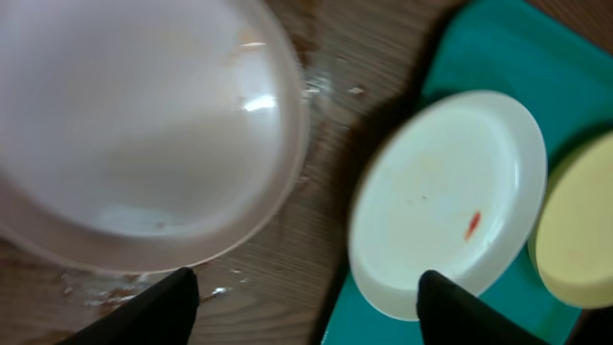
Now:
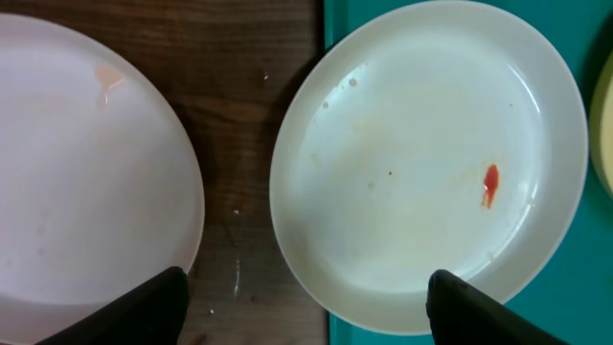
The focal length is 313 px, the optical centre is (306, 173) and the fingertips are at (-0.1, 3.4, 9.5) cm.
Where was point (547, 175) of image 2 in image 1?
[504, 230]
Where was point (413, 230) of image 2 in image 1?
[419, 241]
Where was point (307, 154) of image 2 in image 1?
[386, 166]
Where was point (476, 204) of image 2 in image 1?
[459, 235]
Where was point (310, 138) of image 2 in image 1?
[389, 156]
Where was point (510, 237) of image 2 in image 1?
[469, 264]
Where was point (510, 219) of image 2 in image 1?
[474, 252]
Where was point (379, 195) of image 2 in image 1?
[413, 209]
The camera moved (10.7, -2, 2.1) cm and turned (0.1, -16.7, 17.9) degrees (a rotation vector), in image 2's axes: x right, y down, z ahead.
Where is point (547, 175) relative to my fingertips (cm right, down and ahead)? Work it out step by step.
Match in image 1: (504, 230)
Lens distortion: small
Without the rotation = (504, 230) rotated by (-0.1, 16.7, -17.9) degrees = (677, 148)
Shift in x = 677 − 547 = 130 px
Pixels from centre = 677 − 306 = 371 px
Depth = (focal length × move right − pixels from centre × move ahead) / shift = (313 × 10.7 − 371 × 2.1) / 130 = (3349.1 − 779.1) / 130 = 2570 / 130 = 19.8 cm
Right of the camera ≈ 15.5 cm
Down from the camera ≈ 0.2 cm
From the fingertips = (right, down, depth) − fingertips = (15.5, 0.2, 19.8) − (-0.1, 3.4, 9.5) = (15.6, -3.2, 10.3) cm
Between the fingers? no
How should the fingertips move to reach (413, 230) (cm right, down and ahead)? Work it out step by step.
Match in image 1: (419, 241)
Lens distortion: small
Without the rotation = (419, 241) rotated by (-0.1, 16.7, -17.9) degrees = (557, 193)
Shift in x = 557 − 413 = 144 px
Pixels from centre = 557 − 306 = 251 px
Depth = (focal length × move right − pixels from centre × move ahead) / shift = (313 × 10.7 − 251 × 2.1) / 144 = (3349.1 − 527.1) / 144 = 2822 / 144 = 19.6 cm
Right of the camera = (x − centre x) × depth / focal length = (413 − 306) × 19.6 / 313 = 6.7 cm
Down from the camera = (y − centre y) × depth / focal length = (230 − 173) × 19.6 / 313 = 3.6 cm
From the fingertips = (right, down, depth) − fingertips = (6.7, 3.6, 19.6) − (-0.1, 3.4, 9.5) = (6.8, 0.2, 10.1) cm
Between the fingers? no
